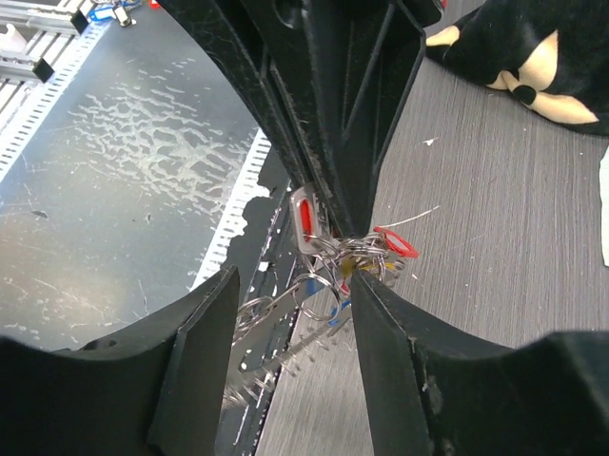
Which object lies further away from the lens, the spot at (217, 91) or the spot at (178, 390)? Answer: The spot at (217, 91) is further.
Checking: how far is the spot at (365, 216) from my camera right now? Answer: 140 millimetres, roughly.
The spot at (564, 89) vs the spot at (160, 362), which is nearer the lens? Answer: Pretty sure it's the spot at (160, 362).
